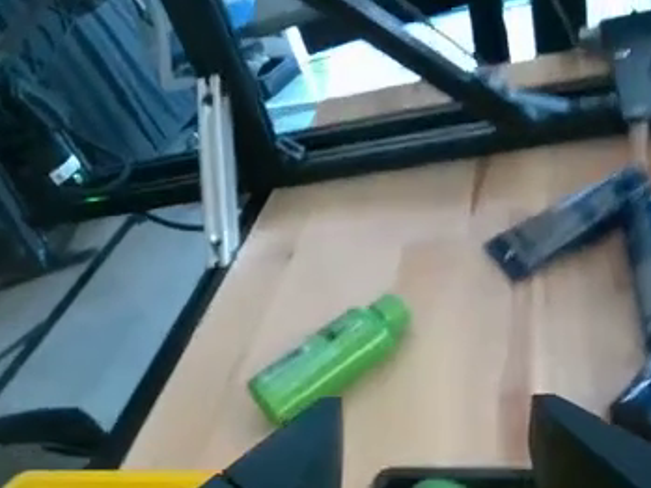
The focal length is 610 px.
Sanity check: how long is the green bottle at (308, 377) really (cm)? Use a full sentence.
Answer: Measured end to end, the green bottle at (308, 377) is approximately 9.8 cm.
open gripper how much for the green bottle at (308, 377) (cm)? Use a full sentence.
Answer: The width across the green bottle at (308, 377) works out to 3.3 cm.
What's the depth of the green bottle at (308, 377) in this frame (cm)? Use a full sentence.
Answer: By my estimate, the green bottle at (308, 377) is 31.8 cm from the camera.
